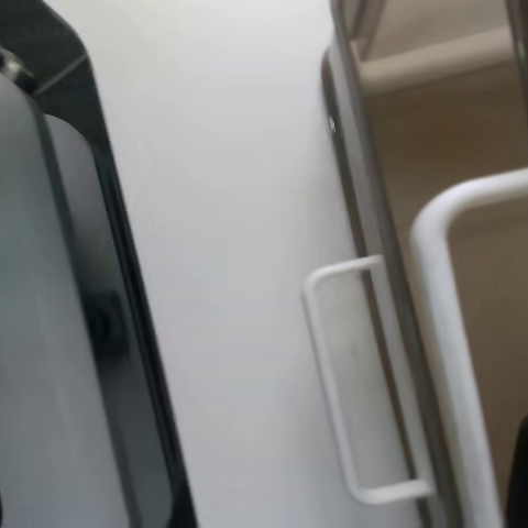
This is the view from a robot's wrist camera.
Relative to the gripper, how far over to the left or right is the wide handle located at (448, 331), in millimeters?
38mm right to line up with the wide handle located at (448, 331).
